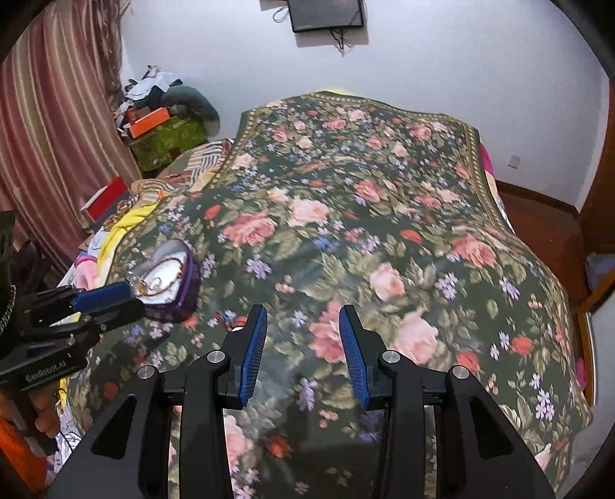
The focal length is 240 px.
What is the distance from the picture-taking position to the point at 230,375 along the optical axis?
0.068 metres

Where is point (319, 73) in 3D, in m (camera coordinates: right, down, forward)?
(0.117, -1.054, 1.091)

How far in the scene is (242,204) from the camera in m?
0.304

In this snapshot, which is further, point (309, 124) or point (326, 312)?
point (309, 124)

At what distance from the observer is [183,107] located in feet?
4.041

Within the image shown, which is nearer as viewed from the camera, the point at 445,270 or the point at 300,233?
the point at 445,270

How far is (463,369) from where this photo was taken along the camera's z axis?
63mm

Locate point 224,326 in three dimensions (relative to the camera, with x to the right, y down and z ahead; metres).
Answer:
(-0.075, 0.073, 0.220)

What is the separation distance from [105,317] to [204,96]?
170.6 centimetres

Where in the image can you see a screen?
(327,15)

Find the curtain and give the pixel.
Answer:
[50, 134]

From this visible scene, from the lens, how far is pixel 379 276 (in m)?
0.209

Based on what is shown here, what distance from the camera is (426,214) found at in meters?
0.344

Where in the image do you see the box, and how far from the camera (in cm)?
[168,276], 24.1 cm

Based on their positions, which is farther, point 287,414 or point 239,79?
point 239,79

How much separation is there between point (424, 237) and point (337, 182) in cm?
18.5

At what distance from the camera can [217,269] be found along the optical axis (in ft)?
0.845

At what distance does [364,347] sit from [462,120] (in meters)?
1.550

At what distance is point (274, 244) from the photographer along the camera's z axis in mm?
250

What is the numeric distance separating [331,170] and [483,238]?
0.274 metres
